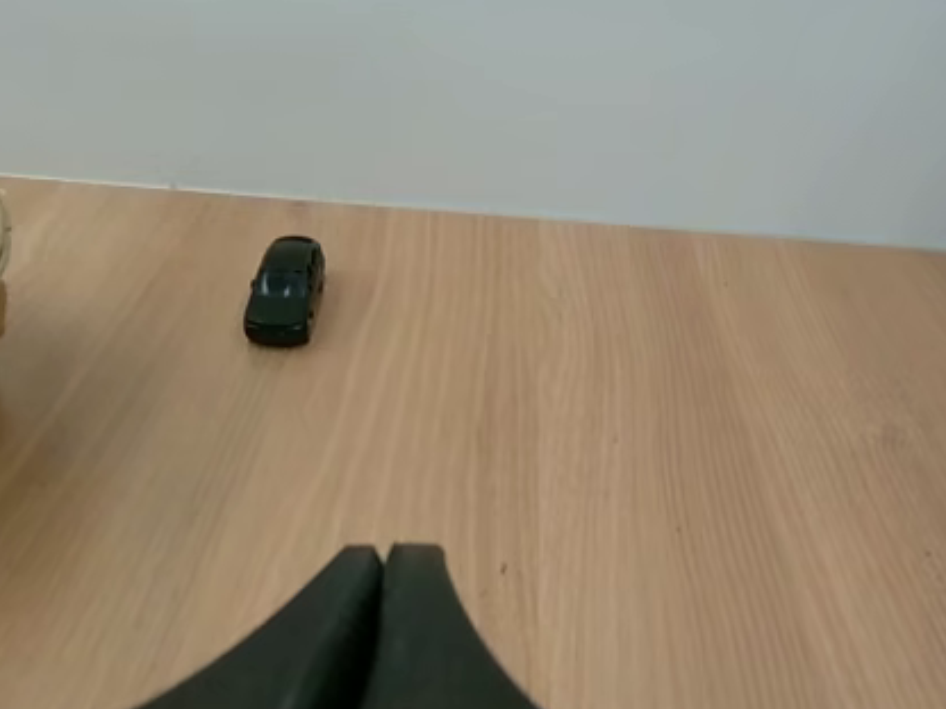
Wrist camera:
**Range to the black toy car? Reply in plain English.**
The camera is 37 cm from the black toy car.

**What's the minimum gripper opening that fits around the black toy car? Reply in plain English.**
The black toy car: about 3 cm.

